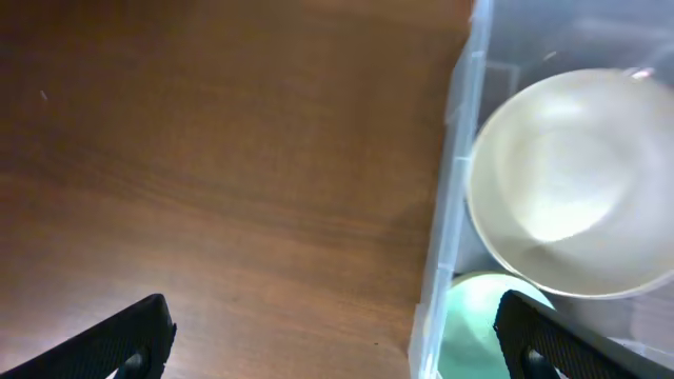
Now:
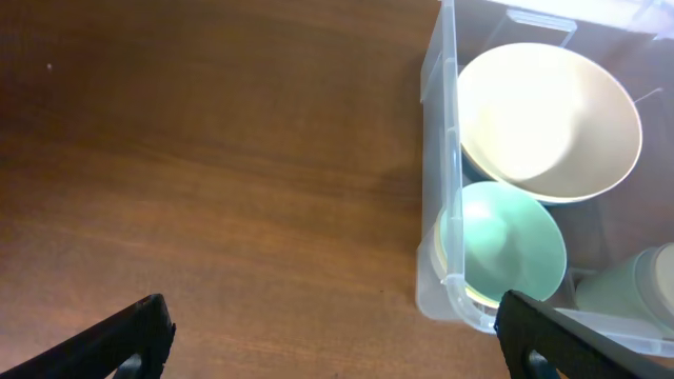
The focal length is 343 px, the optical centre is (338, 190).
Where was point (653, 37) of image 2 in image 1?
out of view
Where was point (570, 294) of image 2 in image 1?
hidden
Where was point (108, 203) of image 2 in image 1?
[125, 251]
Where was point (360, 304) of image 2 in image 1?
[356, 355]
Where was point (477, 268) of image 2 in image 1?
[472, 340]
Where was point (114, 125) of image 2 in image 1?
[114, 164]
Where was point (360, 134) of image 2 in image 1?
[369, 169]
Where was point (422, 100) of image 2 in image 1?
[447, 122]
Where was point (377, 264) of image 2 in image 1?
[375, 318]
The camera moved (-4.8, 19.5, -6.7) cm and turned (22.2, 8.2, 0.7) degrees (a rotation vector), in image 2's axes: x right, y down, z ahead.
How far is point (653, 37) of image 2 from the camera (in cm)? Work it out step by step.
Match in image 1: out of view, so can't triangulate
Depth by eye: about 40.2 cm
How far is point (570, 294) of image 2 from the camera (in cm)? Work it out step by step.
Match in image 1: hidden, so can't triangulate
Depth by eye: about 37.0 cm
